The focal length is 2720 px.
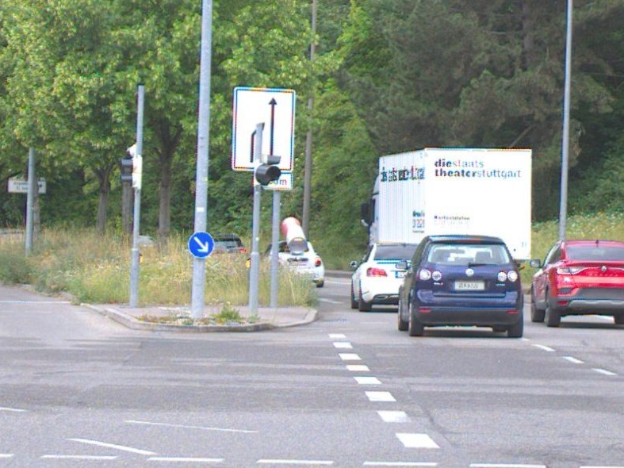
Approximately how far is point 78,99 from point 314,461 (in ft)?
145

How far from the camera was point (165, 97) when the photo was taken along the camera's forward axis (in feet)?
171

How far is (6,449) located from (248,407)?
5613 mm

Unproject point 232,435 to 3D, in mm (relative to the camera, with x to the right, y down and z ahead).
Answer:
(-603, 1515, 20605)

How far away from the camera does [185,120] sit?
210 feet

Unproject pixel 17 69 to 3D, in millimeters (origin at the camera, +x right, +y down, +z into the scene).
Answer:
(-8362, -4639, 77123)

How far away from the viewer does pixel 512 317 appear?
133 ft

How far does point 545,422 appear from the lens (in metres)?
22.5

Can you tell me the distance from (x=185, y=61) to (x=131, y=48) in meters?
1.34

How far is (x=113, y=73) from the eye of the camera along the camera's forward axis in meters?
61.2

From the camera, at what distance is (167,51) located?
61.6 meters

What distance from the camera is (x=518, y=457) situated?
61.2 feet

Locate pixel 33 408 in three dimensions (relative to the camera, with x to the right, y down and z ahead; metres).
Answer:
(-2.40, 1.50, 23.37)

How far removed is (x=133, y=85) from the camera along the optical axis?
60952mm

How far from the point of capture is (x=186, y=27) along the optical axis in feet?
206
